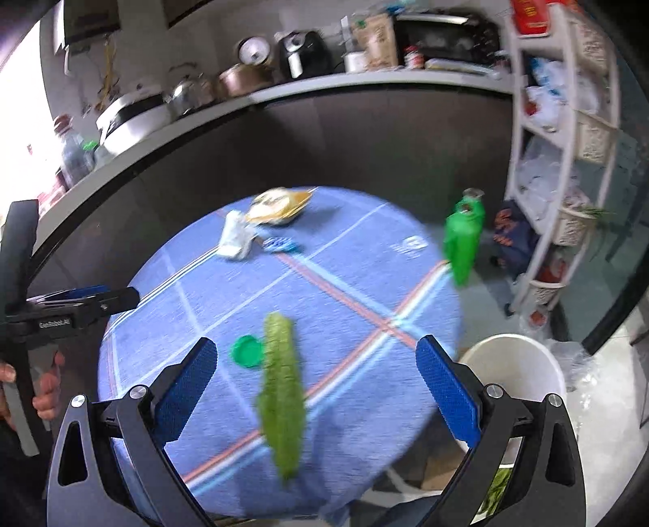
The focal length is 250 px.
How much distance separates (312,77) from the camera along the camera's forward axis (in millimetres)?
933

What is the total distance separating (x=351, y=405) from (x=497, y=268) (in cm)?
108.7

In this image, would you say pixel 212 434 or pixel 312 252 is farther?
pixel 312 252

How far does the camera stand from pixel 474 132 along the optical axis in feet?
2.50

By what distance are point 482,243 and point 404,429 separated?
3.915 feet

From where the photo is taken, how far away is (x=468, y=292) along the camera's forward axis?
2.886 ft

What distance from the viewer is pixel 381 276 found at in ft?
0.96

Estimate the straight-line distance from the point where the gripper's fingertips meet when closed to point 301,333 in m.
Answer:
0.13

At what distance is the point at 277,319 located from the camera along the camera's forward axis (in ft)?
0.87

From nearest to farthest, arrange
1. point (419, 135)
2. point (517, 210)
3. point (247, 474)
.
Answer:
point (247, 474) < point (517, 210) < point (419, 135)

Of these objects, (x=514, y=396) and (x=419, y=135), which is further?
(x=419, y=135)

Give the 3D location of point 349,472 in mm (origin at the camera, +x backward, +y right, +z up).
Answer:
(-149, 26, -158)

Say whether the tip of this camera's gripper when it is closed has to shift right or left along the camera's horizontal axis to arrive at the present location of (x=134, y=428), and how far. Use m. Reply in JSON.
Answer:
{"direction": "left", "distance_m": 0.053}

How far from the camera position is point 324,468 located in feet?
0.51

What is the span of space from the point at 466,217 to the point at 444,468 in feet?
2.40

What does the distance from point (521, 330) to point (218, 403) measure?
985 millimetres

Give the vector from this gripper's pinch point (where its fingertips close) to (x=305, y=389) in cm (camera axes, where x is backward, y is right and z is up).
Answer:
(-8.2, -1.2, -7.1)

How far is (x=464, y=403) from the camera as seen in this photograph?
0.06 metres

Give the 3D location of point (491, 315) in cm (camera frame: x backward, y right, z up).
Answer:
(-78.0, 67.4, -16.4)

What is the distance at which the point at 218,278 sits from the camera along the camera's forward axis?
356mm

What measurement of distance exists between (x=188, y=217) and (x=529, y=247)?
116.4cm

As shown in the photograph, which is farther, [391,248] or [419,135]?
[419,135]

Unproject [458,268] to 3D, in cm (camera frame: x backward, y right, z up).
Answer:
(-83.8, 53.5, 1.5)

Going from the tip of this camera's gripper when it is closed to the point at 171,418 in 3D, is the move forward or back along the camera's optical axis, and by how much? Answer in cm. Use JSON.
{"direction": "back", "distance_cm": 6.6}

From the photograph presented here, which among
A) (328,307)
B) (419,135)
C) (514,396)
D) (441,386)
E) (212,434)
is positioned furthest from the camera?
(419,135)

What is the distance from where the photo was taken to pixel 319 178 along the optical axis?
1.16 meters

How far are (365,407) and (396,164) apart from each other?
105.5cm
